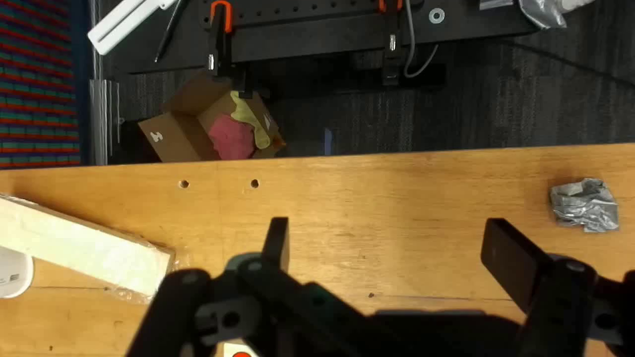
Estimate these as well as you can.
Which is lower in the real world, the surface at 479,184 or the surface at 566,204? The surface at 479,184
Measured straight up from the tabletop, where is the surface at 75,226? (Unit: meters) Approx. 0.025 m
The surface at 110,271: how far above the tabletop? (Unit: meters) Approx. 0.021 m
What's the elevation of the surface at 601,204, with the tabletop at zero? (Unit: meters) Approx. 0.028 m
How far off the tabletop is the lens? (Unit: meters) Approx. 0.356 m
